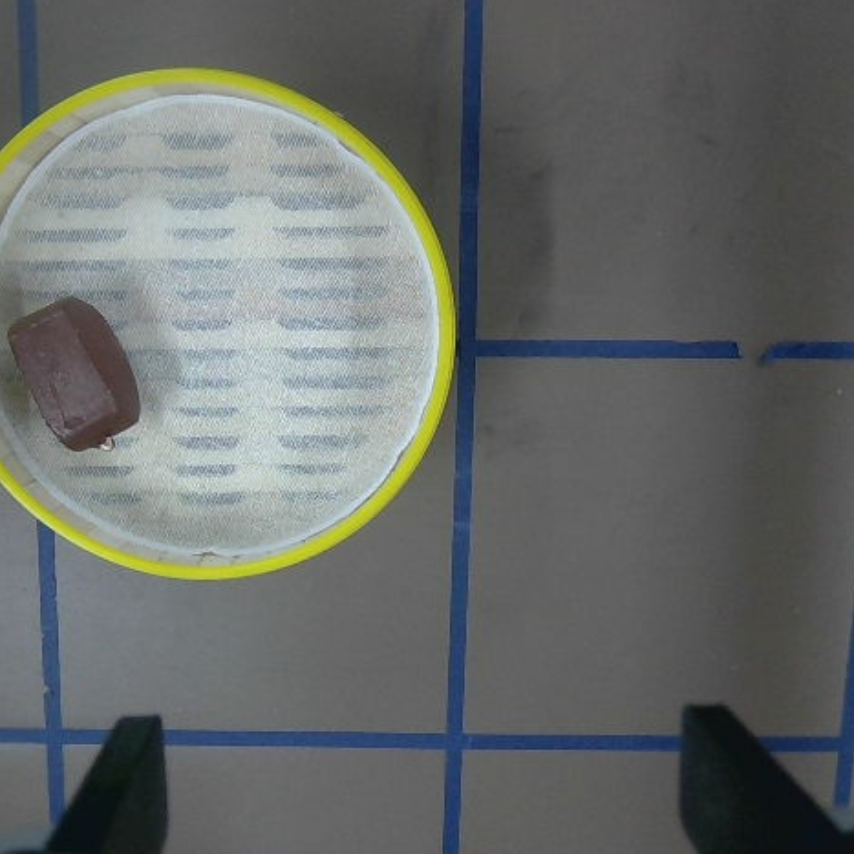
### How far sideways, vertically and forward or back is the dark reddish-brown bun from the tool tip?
13.1 centimeters to the left, 5.9 centimeters up, 20.4 centimeters forward

